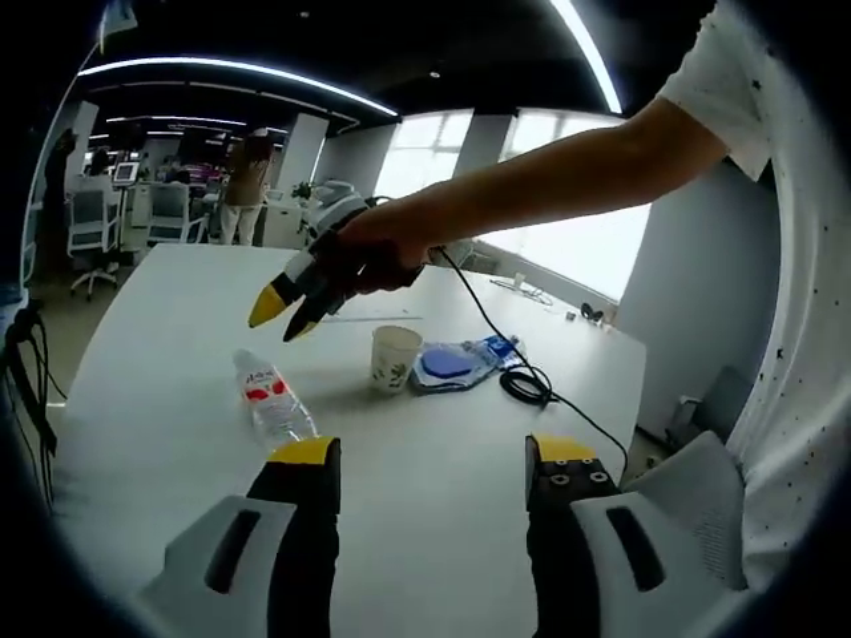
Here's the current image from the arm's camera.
Question: A list sorted from nearest to farthest from the camera puts the paper cup @ (396,359) before the small plastic bottle @ (282,419). Is that order correct or wrong?
Answer: wrong

Question: Were both items moved onto the same ray from the camera without changing their distances, which would be the occluder, the paper cup @ (396,359) or the small plastic bottle @ (282,419)?
Answer: the small plastic bottle

